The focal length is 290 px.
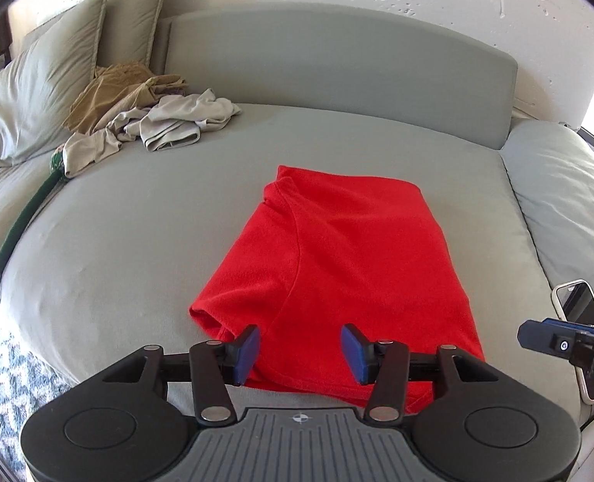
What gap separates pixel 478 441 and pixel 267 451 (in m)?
0.046

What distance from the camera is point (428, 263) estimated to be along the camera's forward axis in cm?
24.2

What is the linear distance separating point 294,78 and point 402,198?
42.6 cm

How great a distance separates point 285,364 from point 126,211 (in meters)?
0.285

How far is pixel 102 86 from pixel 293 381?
2.346 ft

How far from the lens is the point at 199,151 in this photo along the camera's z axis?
429 mm

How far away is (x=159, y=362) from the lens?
8.1cm

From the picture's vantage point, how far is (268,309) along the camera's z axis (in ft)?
0.637

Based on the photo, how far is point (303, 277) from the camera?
0.212m

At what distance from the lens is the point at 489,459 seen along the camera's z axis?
0.115ft

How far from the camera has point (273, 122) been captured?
1.656ft

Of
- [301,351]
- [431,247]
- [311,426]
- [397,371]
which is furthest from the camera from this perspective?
[431,247]

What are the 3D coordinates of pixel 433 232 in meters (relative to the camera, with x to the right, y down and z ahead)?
(0.139, -0.010, 0.269)

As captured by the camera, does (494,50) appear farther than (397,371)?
Yes

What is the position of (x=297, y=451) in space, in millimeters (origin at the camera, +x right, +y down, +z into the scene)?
(0, 42, 46)

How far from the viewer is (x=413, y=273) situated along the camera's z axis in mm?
234

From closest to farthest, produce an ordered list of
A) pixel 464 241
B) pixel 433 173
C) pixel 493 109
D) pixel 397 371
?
pixel 397 371 < pixel 464 241 < pixel 433 173 < pixel 493 109

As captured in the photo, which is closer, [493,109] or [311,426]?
[311,426]

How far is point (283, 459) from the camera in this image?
44 millimetres

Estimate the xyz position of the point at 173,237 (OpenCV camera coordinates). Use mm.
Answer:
(-132, -5, 287)

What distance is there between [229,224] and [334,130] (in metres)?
0.293

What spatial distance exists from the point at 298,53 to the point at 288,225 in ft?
1.655

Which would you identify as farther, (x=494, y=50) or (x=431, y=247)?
(x=494, y=50)
